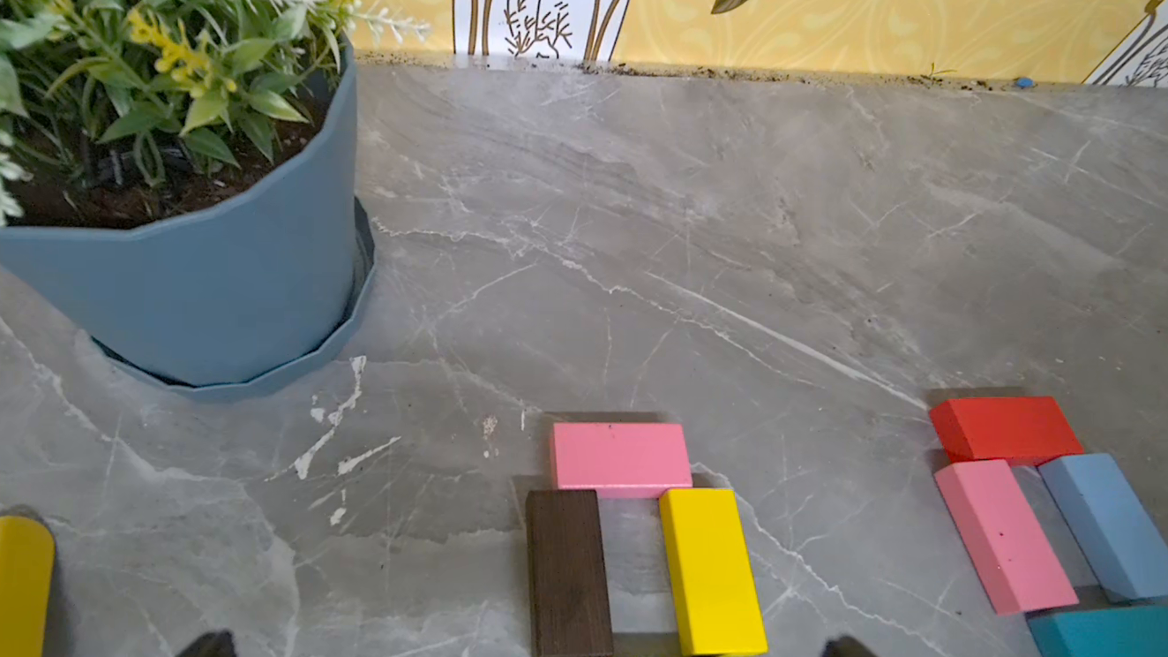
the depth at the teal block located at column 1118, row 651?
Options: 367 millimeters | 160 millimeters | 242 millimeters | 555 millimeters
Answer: 242 millimeters
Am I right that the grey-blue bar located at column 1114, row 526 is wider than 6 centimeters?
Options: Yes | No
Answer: No
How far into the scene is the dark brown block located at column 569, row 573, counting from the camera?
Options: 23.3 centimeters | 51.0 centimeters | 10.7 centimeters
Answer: 23.3 centimeters
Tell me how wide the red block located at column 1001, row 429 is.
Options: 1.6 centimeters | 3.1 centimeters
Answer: 3.1 centimeters
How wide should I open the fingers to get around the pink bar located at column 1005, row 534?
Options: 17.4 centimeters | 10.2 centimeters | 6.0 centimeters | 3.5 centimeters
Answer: 3.5 centimeters
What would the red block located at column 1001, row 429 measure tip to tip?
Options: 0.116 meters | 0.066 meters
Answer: 0.066 meters
